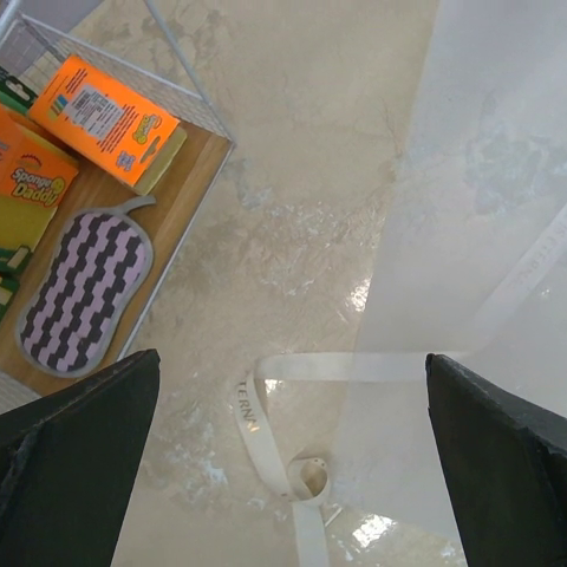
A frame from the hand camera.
Input: Is the striped scrubber at (84, 289) narrow enough for the fingers, given they open to 18 cm? (Y/N)
Output: Y.
Input: The striped scrubber at (84, 289) is the destination. Which way should the cream ribbon at (260, 443) be pushed: left or right?
Output: Left.
Input: Compared with the striped scrubber at (84, 289), is the cream ribbon at (260, 443) down or up in the picture?
Output: Down.
